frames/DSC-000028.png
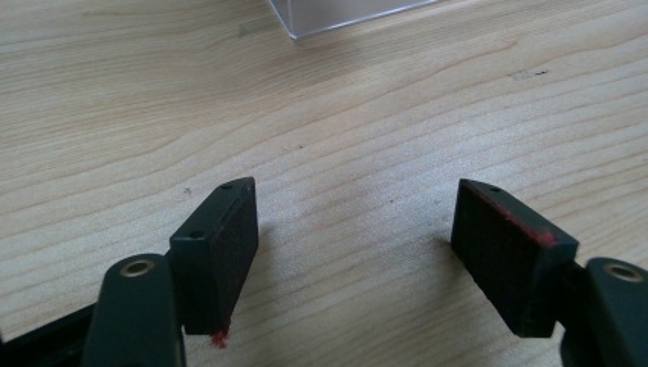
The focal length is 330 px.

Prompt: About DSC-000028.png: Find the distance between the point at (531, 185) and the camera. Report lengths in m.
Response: About 0.159 metres

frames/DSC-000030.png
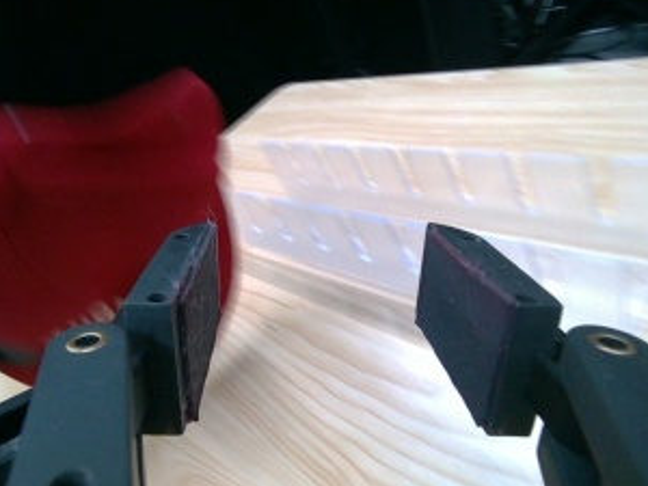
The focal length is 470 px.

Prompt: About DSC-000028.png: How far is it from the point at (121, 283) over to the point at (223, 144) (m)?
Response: About 0.105 metres

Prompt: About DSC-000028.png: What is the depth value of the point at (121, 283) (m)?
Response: About 0.061 metres

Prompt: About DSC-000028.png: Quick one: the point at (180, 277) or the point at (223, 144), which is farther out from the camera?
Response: The point at (223, 144)

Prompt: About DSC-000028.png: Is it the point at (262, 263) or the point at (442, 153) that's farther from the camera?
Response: The point at (442, 153)

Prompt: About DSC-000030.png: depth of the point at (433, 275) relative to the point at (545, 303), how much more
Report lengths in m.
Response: About 0.028 metres

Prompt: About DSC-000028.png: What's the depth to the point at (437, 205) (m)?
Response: About 0.153 metres

